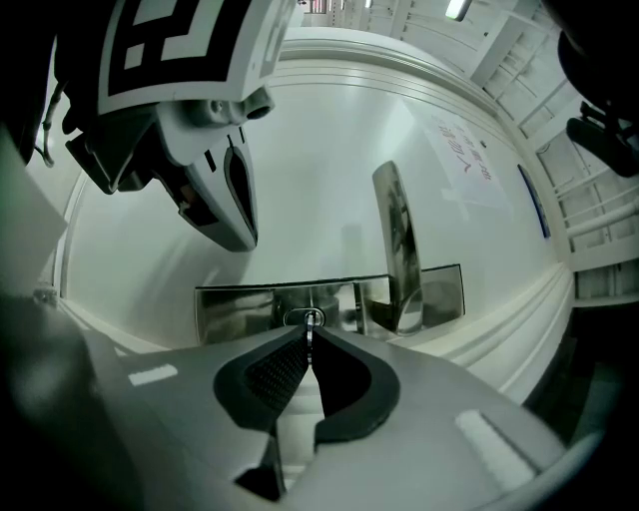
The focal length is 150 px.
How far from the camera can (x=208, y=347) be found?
65 mm

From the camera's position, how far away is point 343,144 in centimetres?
19.2

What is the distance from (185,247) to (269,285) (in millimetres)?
125

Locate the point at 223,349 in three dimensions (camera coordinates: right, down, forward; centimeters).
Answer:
(-5.2, 5.4, 6.6)

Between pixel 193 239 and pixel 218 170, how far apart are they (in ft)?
0.452

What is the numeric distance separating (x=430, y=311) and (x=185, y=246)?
1.022ft

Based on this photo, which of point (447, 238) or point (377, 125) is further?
point (377, 125)

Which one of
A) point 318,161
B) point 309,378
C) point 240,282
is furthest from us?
point 318,161

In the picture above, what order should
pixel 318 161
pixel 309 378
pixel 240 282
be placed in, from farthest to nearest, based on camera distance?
pixel 318 161 > pixel 240 282 > pixel 309 378

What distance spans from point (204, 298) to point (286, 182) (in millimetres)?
170

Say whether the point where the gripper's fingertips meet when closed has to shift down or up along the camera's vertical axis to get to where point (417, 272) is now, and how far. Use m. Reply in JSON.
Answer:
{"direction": "up", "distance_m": 0.040}

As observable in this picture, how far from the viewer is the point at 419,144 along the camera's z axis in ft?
0.665

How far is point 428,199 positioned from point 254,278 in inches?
9.83

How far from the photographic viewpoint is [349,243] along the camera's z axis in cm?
16.4

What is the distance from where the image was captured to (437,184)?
0.187 m

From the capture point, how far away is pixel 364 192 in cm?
17.7

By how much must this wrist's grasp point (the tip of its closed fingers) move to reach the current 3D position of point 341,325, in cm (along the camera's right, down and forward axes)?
(2.9, 1.7, 2.7)

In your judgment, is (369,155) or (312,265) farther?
(369,155)

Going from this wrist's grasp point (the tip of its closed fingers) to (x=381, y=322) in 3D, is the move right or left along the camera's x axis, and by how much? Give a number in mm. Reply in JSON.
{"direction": "right", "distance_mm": 61}

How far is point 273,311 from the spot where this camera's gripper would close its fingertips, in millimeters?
51

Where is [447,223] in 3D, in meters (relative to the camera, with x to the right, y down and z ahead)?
(0.184, -0.042, 0.174)

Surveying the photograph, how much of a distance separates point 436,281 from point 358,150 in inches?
8.14

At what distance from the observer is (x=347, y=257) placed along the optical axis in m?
0.160

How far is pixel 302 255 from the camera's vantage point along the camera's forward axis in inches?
6.27

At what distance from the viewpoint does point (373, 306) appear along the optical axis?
13.4 cm

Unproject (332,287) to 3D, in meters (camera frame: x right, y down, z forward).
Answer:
(0.014, 0.035, 0.144)

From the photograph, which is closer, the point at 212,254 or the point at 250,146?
the point at 212,254
